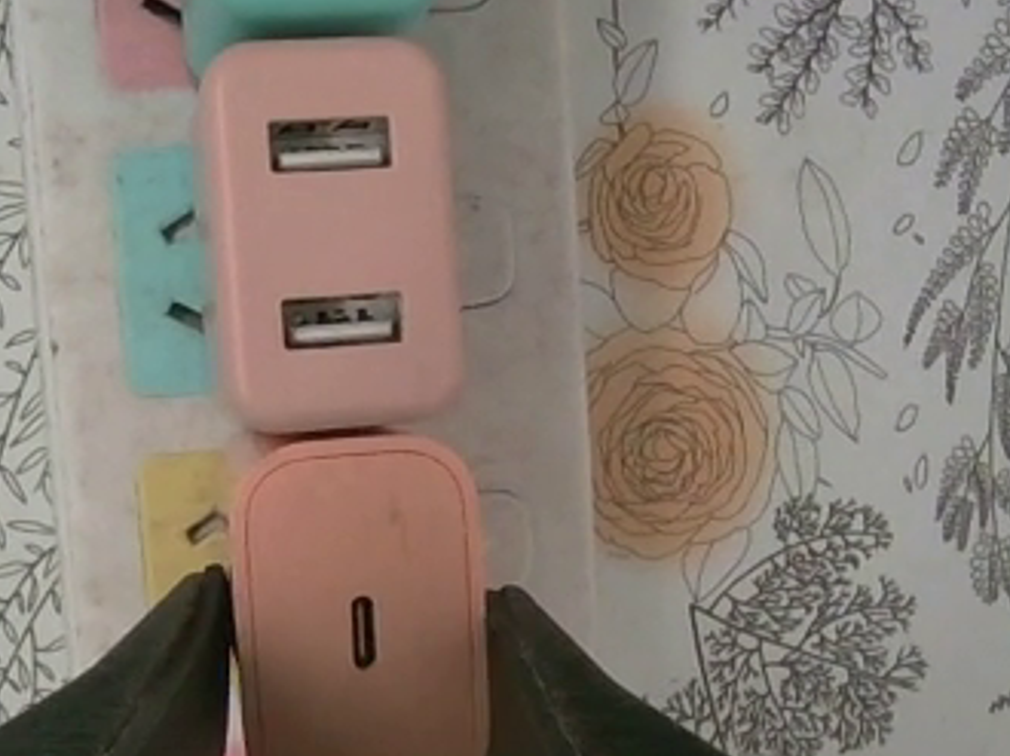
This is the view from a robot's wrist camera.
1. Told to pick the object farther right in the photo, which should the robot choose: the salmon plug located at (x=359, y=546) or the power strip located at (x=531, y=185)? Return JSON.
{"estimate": "the power strip"}
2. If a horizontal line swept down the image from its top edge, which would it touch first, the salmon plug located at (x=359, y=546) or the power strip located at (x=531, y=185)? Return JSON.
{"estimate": "the power strip"}
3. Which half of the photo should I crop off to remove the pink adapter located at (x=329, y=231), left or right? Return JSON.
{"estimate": "left"}
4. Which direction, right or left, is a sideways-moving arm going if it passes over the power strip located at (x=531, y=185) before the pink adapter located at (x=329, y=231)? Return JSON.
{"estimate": "left"}
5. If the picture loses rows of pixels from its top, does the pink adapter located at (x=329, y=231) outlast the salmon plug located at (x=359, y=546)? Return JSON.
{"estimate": "no"}
